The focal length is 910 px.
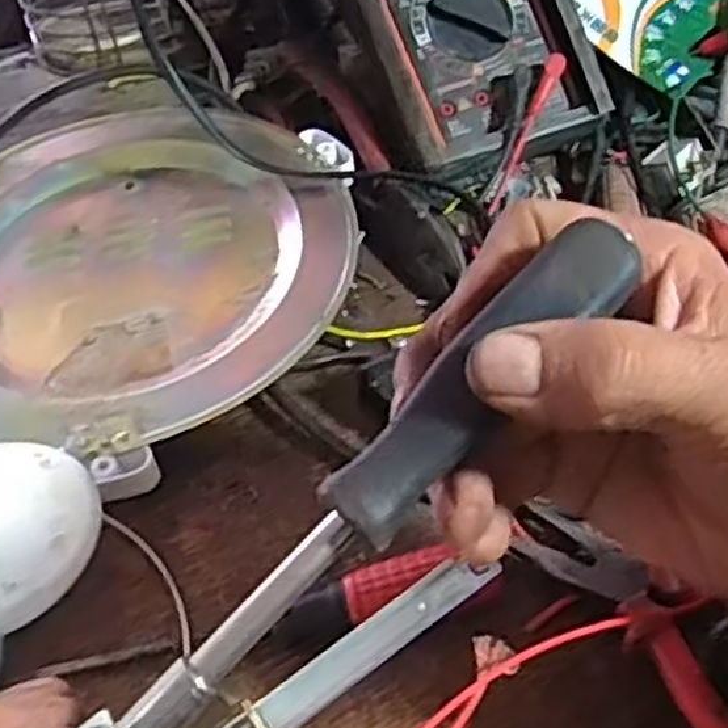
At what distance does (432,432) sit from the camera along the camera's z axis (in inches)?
8.47

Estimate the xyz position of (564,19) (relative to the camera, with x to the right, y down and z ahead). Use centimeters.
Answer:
(10.3, -17.8, 45.2)

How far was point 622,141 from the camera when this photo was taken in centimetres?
48.8

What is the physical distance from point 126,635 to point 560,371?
0.672 ft

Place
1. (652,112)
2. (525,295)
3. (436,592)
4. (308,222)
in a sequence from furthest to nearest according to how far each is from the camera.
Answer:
(652,112) → (308,222) → (436,592) → (525,295)

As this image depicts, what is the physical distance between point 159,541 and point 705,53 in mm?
379

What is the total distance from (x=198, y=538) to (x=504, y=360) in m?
0.193

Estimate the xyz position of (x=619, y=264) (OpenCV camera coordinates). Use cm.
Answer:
(6.3, -2.5, 22.0)

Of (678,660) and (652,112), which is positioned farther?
(652,112)

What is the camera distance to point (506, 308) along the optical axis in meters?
0.217

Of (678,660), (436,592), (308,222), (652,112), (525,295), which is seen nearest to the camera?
(525,295)

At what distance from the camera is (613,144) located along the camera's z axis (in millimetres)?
494

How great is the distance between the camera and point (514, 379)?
203 mm

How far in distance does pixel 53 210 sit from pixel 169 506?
179mm

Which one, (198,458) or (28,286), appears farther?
(28,286)

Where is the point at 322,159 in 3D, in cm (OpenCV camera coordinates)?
(-2.1, -10.4, 46.3)

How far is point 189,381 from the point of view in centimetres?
38.4

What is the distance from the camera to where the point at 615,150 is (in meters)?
0.494

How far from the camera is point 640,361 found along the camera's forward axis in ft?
0.641

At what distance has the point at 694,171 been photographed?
0.462m

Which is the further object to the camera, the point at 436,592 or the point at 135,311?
the point at 135,311

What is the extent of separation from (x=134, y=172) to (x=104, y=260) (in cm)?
5.8

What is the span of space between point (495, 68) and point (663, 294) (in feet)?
0.855
